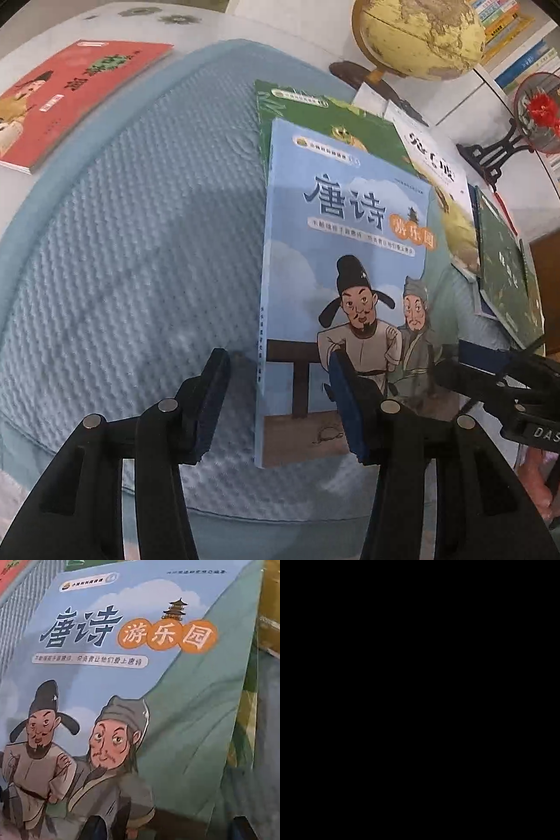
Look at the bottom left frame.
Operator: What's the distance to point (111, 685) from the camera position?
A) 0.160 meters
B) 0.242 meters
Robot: A
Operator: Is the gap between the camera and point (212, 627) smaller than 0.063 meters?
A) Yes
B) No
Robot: B
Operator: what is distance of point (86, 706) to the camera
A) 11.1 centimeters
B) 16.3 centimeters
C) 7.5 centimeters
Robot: B
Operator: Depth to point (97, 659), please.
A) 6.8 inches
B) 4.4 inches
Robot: A
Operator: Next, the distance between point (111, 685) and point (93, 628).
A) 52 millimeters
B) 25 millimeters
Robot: A
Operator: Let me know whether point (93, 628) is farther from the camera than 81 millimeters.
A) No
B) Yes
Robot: B
